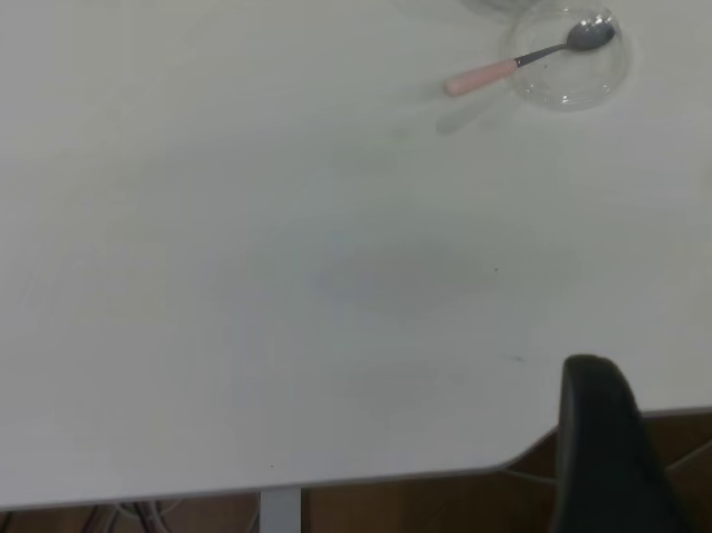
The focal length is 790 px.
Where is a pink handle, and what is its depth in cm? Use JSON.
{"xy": [480, 78], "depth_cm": 52.1}
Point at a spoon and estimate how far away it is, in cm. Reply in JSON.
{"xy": [594, 33], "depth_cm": 56.1}
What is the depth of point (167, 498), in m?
0.454
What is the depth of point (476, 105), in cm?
55.0
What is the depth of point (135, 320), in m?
0.493
